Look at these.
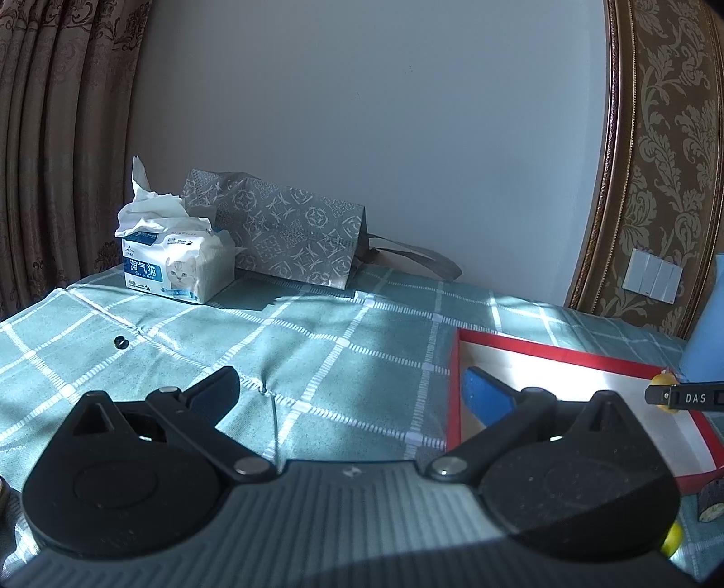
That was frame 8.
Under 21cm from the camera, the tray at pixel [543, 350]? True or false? false
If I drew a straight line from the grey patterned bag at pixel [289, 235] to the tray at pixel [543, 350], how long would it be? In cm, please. 35.8
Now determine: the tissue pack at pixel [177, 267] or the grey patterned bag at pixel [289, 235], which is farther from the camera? grey patterned bag
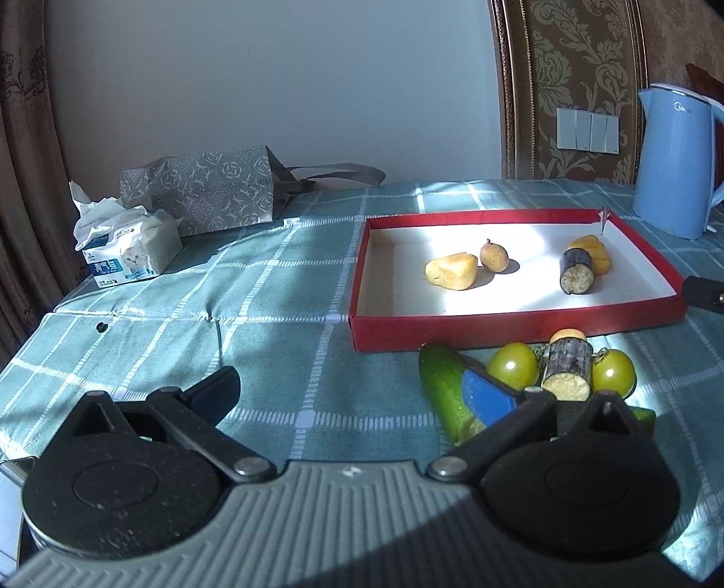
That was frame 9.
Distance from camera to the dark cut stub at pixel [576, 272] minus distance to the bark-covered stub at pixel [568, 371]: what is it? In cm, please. 8.6
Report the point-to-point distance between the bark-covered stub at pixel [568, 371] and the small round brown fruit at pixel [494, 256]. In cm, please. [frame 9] 15.5
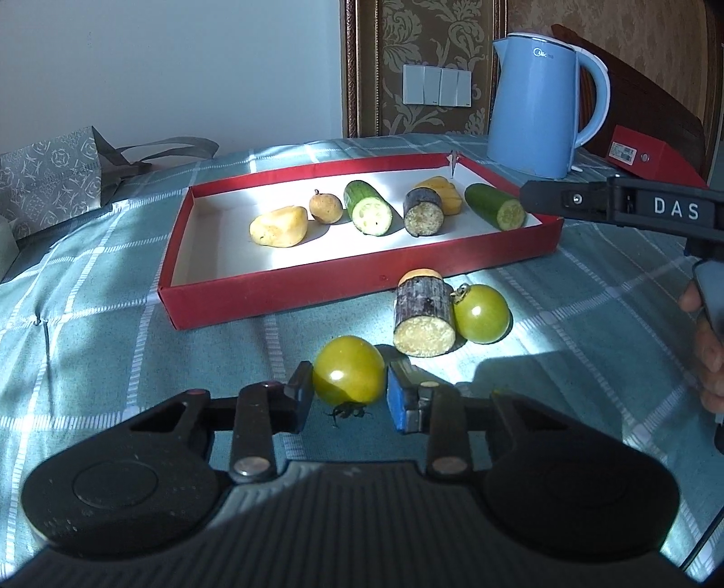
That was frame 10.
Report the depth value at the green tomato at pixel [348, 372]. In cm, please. 13.1
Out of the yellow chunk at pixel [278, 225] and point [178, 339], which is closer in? point [178, 339]
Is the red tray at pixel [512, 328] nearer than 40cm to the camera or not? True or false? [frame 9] true
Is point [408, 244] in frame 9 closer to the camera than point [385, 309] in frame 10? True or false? false
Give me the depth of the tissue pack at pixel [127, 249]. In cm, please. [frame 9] 38.2
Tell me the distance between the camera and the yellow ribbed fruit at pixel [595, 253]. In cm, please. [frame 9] 27.7
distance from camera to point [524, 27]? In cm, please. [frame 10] 61.6
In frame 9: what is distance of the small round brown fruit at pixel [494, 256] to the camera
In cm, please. 29.8
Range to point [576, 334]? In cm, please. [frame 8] 43.8
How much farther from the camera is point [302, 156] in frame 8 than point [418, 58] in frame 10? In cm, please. 14.7
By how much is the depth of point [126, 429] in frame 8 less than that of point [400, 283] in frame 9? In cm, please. 25.4
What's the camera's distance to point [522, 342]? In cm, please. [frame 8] 33.1
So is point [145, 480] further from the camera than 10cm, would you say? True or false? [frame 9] false
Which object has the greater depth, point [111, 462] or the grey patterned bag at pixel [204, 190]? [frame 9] grey patterned bag at pixel [204, 190]
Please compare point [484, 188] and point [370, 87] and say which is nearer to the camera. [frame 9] point [484, 188]
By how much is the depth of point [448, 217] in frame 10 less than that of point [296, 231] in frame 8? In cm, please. 15.2
